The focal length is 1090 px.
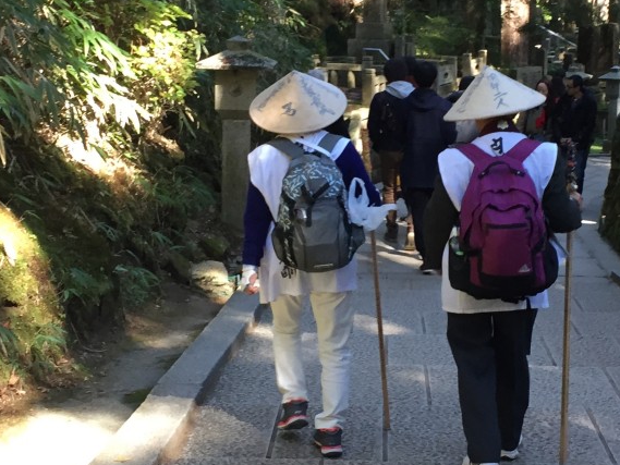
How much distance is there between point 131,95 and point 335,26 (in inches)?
678

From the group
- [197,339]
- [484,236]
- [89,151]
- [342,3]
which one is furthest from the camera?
[342,3]

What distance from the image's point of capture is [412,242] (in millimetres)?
10826

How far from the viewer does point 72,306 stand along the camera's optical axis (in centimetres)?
641

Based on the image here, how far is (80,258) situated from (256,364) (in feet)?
4.13

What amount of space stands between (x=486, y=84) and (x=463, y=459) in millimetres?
1557

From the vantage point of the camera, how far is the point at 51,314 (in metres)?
5.95

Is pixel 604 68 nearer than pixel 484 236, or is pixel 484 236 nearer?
pixel 484 236

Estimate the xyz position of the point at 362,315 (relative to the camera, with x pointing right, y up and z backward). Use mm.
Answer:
(384, -604, -7984)

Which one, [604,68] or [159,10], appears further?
[604,68]

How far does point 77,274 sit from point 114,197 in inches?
64.0

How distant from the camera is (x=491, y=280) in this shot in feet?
13.3

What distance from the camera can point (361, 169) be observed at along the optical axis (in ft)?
15.8

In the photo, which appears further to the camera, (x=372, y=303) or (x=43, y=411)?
(x=372, y=303)

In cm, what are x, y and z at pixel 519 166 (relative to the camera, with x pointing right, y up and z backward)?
(80, 25, -413)

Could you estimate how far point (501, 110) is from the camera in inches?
166

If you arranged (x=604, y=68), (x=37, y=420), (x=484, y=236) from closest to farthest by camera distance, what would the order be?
(x=484, y=236), (x=37, y=420), (x=604, y=68)

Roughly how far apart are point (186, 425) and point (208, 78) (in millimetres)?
6383

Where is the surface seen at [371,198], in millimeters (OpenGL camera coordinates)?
(272, 151, -4840)

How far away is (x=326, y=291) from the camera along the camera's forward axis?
4693 mm

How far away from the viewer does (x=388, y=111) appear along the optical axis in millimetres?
9406

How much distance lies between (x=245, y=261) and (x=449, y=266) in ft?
3.12

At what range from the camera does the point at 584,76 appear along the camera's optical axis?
549 inches
